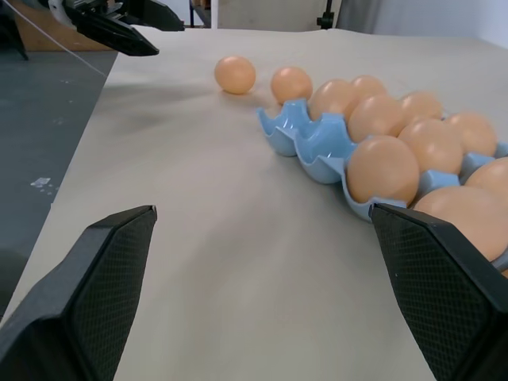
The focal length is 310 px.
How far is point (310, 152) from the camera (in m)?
0.239
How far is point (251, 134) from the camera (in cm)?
29.0
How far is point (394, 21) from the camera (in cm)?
105.6
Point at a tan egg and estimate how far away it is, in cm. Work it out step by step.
Location: (382, 170)
Edge pixels: (347, 168), (418, 170)
Apparent size = √((418 − 347)² + (170 − 168)²) = 71 px
Real size ≈ 4.1 cm
Distance = focal length × real size / apparent size = 310 × 4.1 / 71 = 17.9 cm
